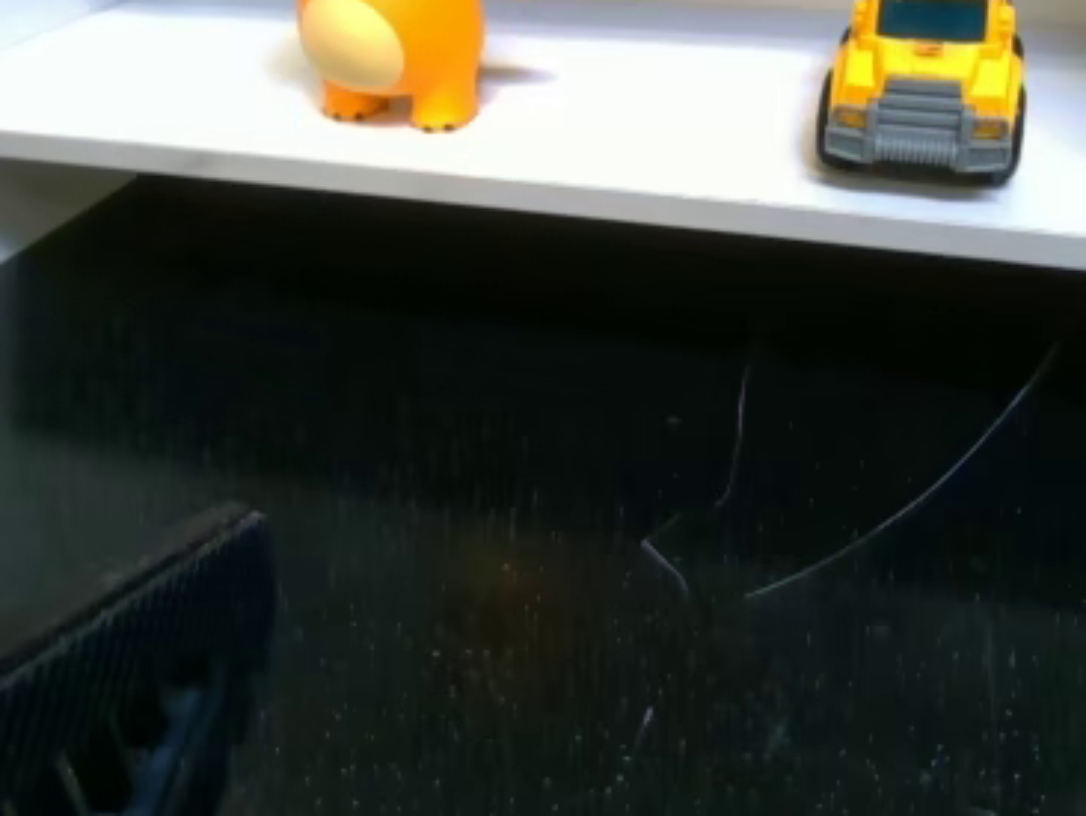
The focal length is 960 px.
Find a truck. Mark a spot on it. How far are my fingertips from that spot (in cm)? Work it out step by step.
Where the fingertips would meet: pixel (687, 639), depth: about 9.6 cm
Truck: pixel (936, 45), depth: about 28.6 cm
Ahead = object depth - fingertip depth = 28.6 - 9.6 = 19.0 cm
Right of the fingertips: about 7.4 cm
Down from the fingertips: about -10.6 cm
Total distance = sqrt(ahead^2 + right^2 + down^2) = sqrt(19.0^2 + 7.4^2 + (-10.6)^2) = 23.0 cm
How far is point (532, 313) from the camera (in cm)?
41.4
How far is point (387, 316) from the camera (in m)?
0.415
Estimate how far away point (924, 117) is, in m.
0.281
